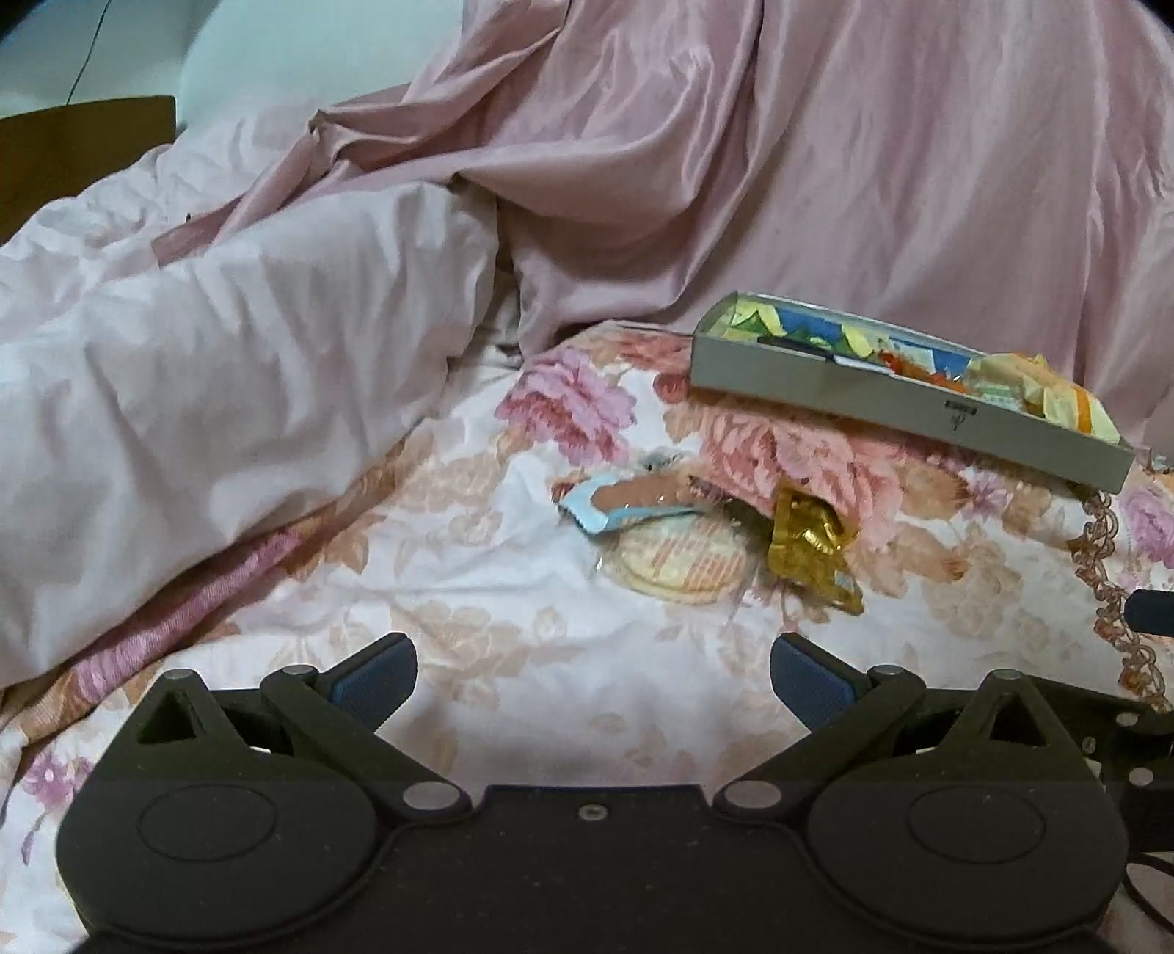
**Question:** Which is closest to the camera between the rumpled pale pink duvet at pixel (221, 368) and the round cracker pack at pixel (679, 562)? Tell me briefly.
**Answer:** The rumpled pale pink duvet, it seems.

**Question:** What depth would a depth sensor at the camera report for the light-blue packet at pixel (632, 503)? Tell me briefly.
**Answer:** 29.6 cm, roughly.

**Question:** What is the length of the round cracker pack at pixel (679, 562) at its widest or tallest, whichever is longer? Tell me briefly.
**Answer:** About 7.7 cm, I think.

**Question:** Give me the range from the camera to the gold wrapper at pixel (811, 547). Tell me briefly.
**Answer:** That's 28.2 cm.

**Question:** Which object has the greater depth, the draped pink sheet at pixel (808, 147) or the grey tray at pixel (903, 401)? Tell me briefly.
**Answer:** the draped pink sheet

